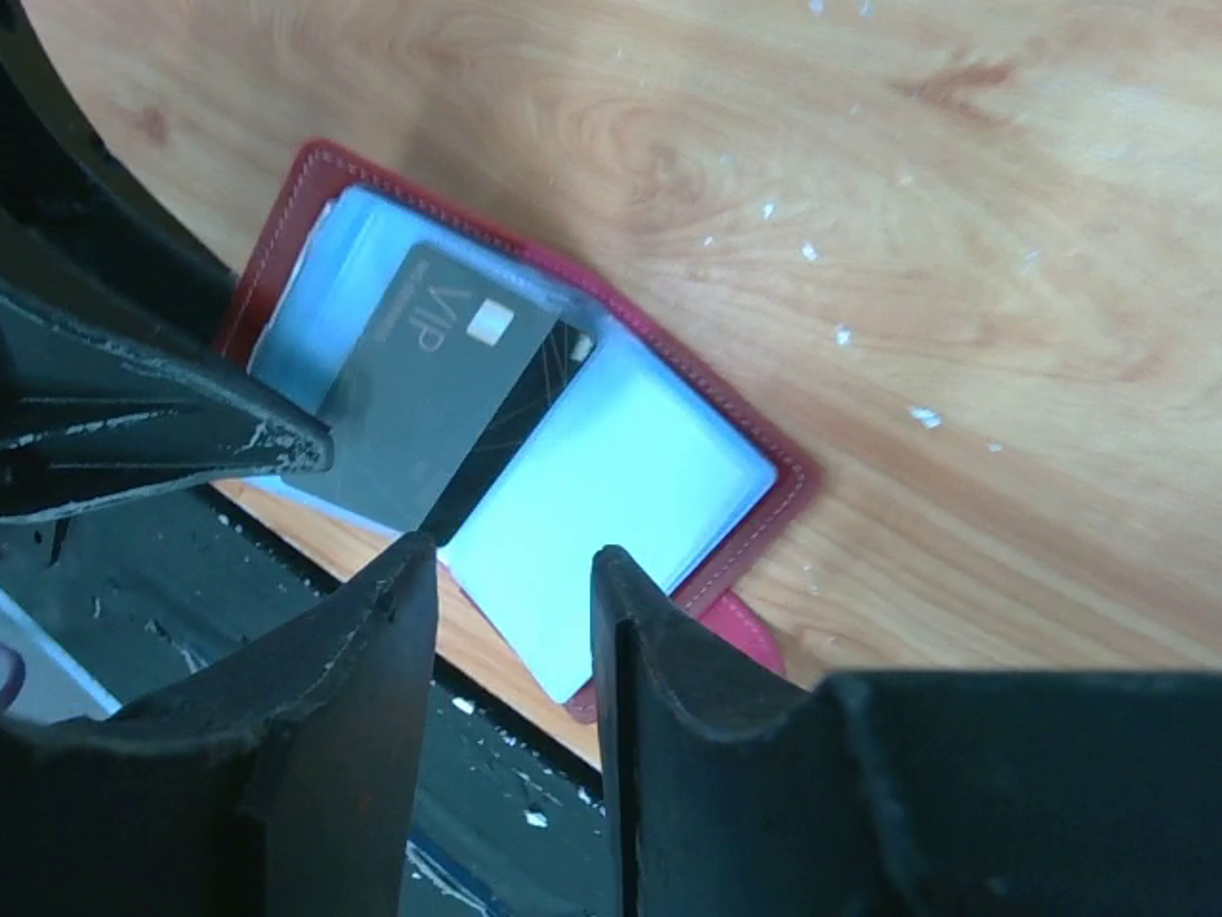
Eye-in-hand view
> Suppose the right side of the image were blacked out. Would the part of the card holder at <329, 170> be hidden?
No
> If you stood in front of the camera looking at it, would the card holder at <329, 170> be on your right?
Yes
